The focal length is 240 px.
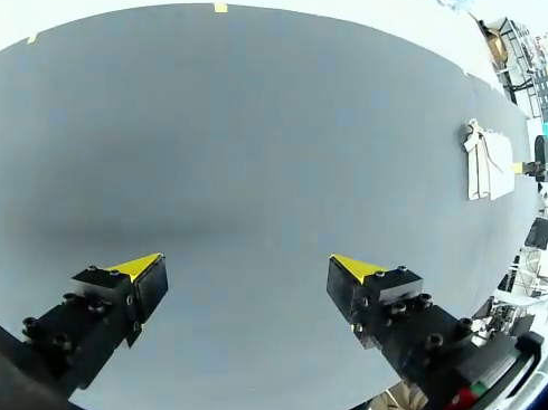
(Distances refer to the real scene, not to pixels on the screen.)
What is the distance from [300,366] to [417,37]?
1.955 ft

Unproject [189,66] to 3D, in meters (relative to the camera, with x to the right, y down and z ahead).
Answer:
(-0.087, -0.146, 0.208)

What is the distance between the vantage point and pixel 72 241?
182 millimetres

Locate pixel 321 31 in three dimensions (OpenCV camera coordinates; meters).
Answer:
(0.072, -0.229, 0.252)

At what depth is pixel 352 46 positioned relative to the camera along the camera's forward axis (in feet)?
0.879

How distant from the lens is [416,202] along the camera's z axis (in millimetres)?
314

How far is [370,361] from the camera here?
0.318m

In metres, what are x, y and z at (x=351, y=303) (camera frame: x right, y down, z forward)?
(0.033, 0.042, 0.090)

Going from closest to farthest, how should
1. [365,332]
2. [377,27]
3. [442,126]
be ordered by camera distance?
[365,332]
[377,27]
[442,126]

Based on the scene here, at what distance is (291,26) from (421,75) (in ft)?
0.838

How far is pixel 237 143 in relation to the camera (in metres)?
0.230

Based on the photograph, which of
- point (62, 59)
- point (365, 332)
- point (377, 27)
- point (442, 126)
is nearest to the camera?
point (365, 332)

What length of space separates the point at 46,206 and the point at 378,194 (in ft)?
1.312

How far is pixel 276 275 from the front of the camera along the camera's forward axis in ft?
0.827

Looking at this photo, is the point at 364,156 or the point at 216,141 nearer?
the point at 216,141

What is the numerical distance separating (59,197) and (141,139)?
0.381 feet

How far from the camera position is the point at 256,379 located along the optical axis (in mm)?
257

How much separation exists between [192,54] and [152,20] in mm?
77

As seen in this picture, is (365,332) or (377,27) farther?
(377,27)

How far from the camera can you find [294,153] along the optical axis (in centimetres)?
24.9

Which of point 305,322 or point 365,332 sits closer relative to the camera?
point 365,332

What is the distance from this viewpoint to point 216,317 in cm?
23.5

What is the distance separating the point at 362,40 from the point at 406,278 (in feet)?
1.128
